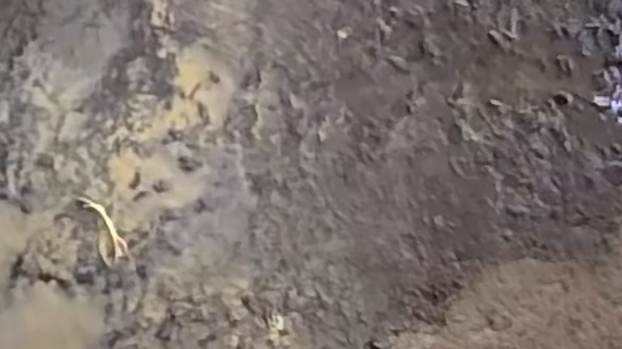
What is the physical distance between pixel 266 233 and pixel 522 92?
11.80 inches

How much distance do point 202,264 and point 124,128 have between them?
162 mm

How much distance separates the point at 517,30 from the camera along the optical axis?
83.3 cm

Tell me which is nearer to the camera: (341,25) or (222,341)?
(222,341)

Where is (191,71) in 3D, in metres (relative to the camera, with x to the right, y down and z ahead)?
(-0.122, -0.105, 0.820)

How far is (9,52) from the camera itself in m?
0.830

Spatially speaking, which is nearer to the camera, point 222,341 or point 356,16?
point 222,341

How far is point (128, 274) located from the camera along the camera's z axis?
0.765 meters

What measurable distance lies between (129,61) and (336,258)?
0.967 ft

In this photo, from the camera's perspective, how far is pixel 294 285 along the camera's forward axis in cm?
75.8

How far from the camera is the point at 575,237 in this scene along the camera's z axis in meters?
0.764

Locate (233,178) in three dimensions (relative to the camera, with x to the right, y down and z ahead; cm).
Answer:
(-7.7, 0.4, 78.7)

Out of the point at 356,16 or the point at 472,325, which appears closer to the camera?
the point at 472,325

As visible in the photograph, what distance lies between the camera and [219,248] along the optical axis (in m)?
0.769

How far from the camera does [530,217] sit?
0.768m

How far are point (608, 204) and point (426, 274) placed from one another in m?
0.196

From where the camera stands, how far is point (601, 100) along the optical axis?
80.4 centimetres

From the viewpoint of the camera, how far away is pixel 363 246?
76.9cm

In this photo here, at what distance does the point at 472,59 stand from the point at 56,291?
47.9cm

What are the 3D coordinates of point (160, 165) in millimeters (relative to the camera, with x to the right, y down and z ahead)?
(-150, -9, 792)

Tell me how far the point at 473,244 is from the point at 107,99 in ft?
1.304
